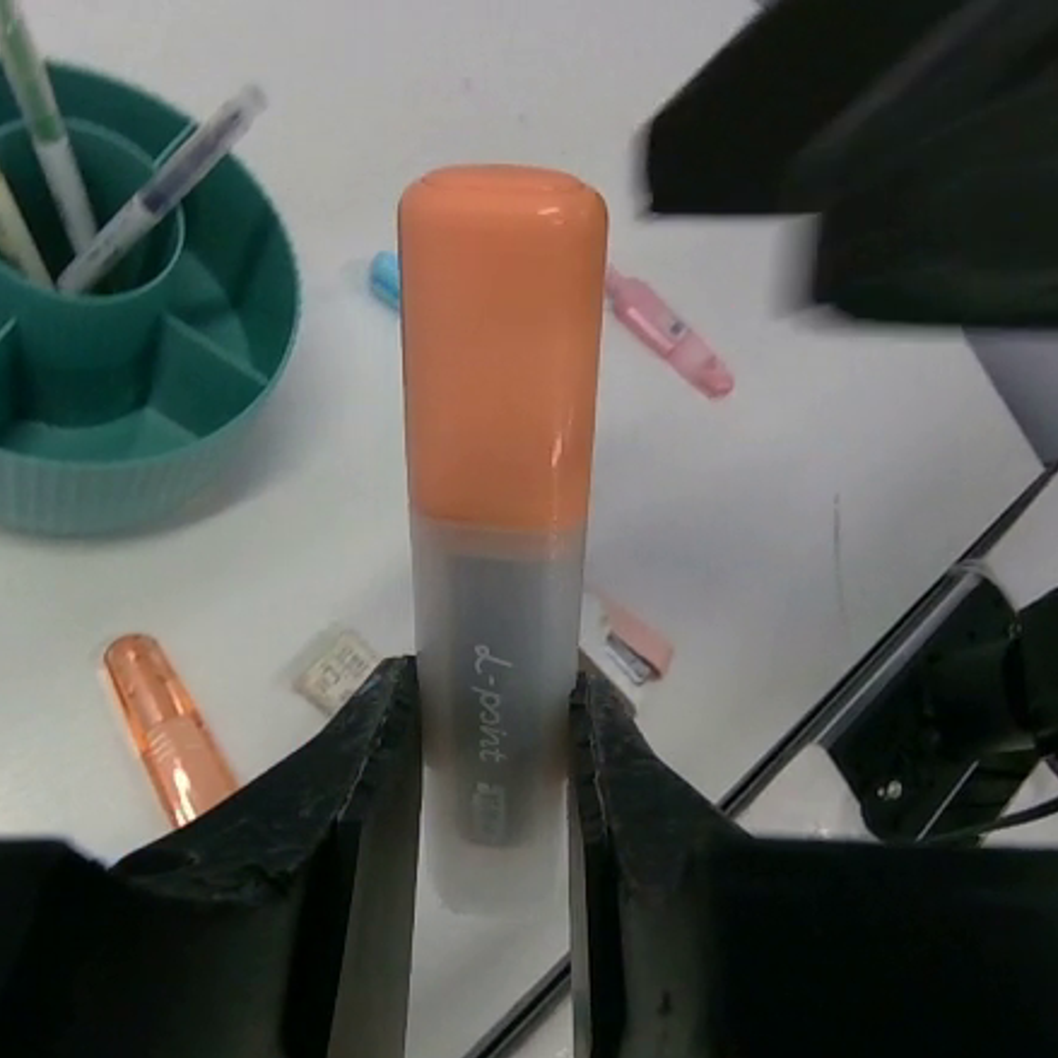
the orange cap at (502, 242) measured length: 4 centimetres.
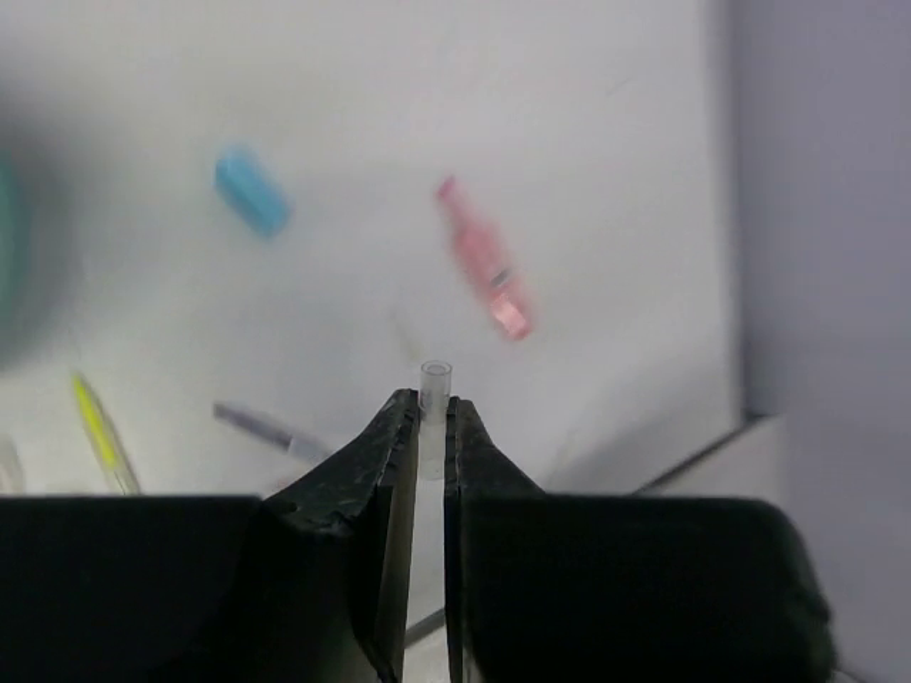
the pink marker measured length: 12 centimetres.
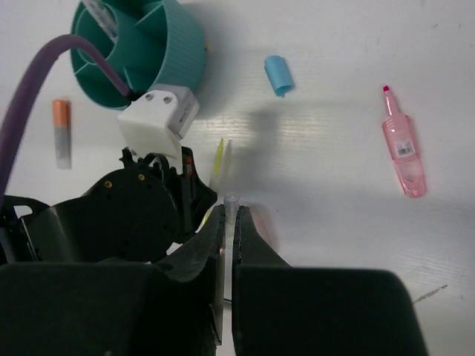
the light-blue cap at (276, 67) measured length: 4 centimetres.
